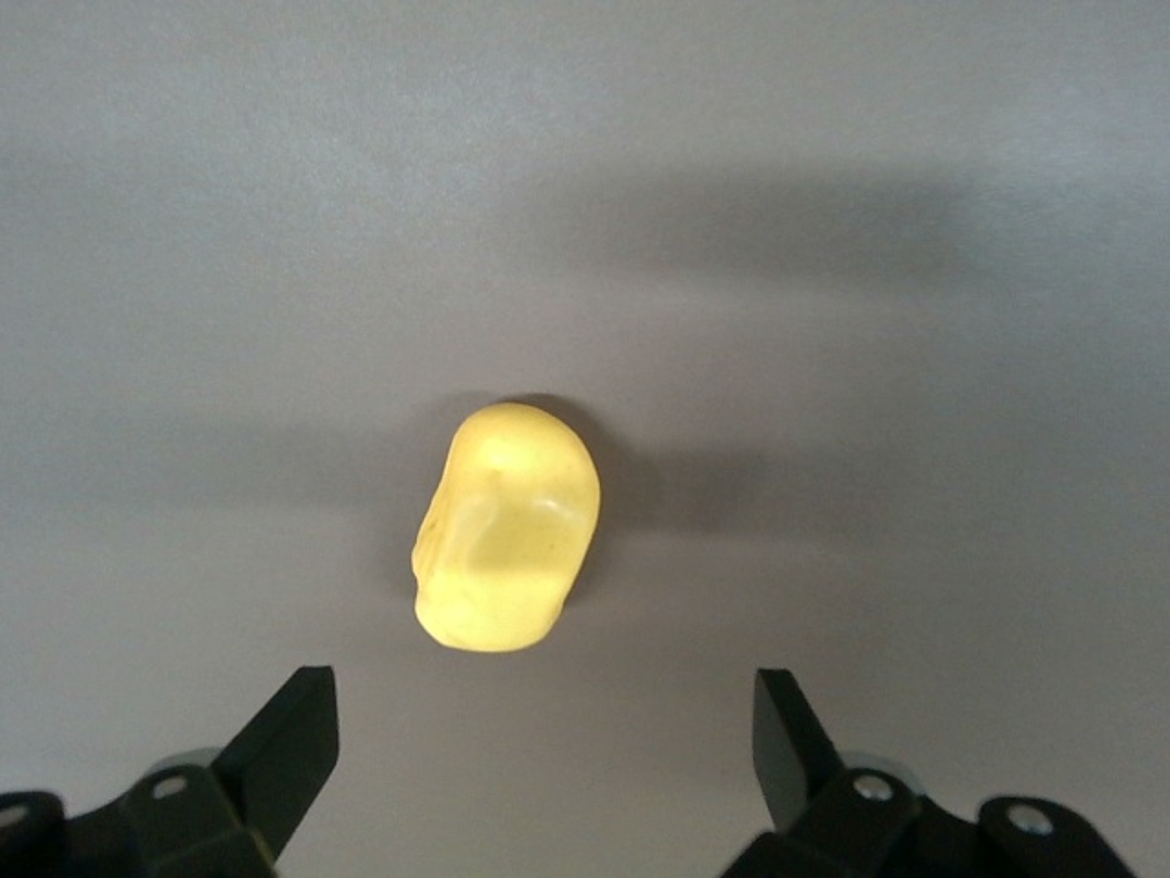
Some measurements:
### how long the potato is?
Somewhere around 3 inches.

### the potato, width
roughly 2 inches

